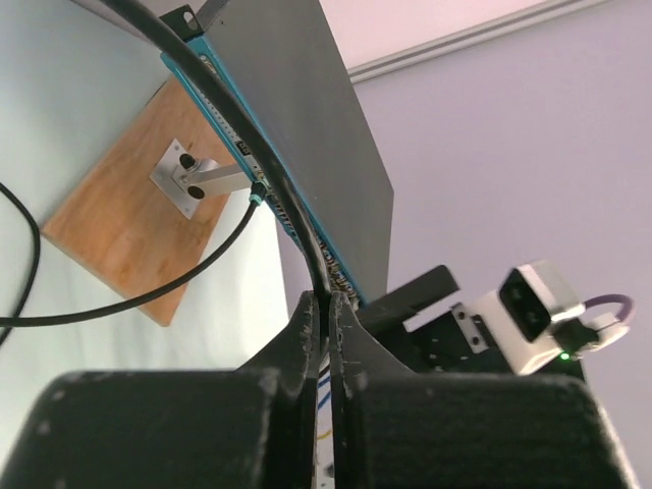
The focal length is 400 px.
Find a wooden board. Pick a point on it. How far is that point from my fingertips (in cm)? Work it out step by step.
Where the fingertips would meet: pixel (324, 295), depth ≈ 14.9 cm
Wooden board: pixel (118, 226), depth ≈ 54.7 cm
Ahead = object depth - fingertip depth = 54.7 - 14.9 = 39.8 cm
Right of the fingertips ≈ -29.0 cm
Down from the fingertips ≈ -4.7 cm
Distance = √(ahead² + right² + down²) = √(39.8² + (-29.0)² + (-4.7)²) = 49.5 cm
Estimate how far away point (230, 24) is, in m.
0.321
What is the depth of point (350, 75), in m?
0.880
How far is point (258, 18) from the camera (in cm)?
36.5
